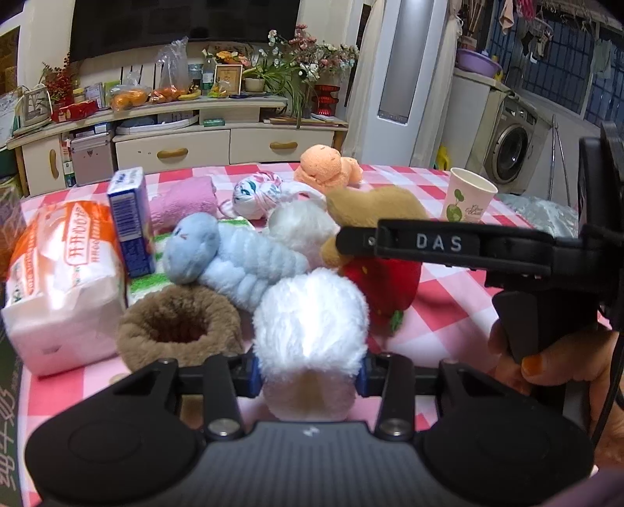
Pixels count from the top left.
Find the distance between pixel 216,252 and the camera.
162 mm
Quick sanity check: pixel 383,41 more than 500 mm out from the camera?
yes
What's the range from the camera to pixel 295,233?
230 mm
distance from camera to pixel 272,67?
1191 mm
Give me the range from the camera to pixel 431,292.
263 mm
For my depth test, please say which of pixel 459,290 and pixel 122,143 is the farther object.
pixel 122,143
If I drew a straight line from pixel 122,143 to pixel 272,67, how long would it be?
811 mm
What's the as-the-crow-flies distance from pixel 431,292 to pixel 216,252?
201 mm
